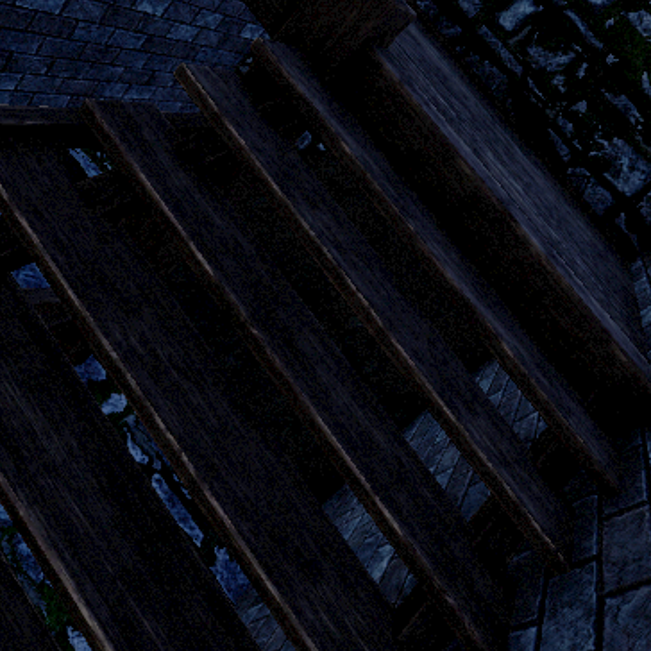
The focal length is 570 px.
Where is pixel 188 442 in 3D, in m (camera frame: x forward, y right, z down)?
(1.64, -0.39, 0.32)

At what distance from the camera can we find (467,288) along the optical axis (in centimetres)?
219

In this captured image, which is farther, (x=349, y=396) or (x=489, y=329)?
(x=489, y=329)

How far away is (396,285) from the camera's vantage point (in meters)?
2.22

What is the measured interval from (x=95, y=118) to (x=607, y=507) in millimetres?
2193

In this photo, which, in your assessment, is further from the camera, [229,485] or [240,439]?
[240,439]

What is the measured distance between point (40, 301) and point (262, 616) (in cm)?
219

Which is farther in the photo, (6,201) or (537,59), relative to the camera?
(537,59)

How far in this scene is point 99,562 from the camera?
1.48 m

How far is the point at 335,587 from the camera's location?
1.75 metres

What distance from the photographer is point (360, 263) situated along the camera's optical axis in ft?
6.88

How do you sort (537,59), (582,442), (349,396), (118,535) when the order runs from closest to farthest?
(118,535)
(349,396)
(582,442)
(537,59)

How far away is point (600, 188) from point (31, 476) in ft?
16.2

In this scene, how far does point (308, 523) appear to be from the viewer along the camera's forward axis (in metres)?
1.81

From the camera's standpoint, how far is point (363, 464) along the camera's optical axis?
5.99 feet

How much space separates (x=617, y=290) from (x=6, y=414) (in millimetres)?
3351

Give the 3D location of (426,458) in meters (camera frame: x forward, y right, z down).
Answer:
(4.03, 0.67, 0.87)

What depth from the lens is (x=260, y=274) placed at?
1979 millimetres

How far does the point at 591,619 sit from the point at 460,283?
1.09 metres

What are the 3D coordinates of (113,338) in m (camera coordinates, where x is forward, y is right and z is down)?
(1.63, -0.61, 0.03)

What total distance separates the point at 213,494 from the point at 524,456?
1.17m

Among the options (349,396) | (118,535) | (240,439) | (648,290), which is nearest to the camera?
(118,535)

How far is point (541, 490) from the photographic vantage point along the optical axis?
2111 millimetres
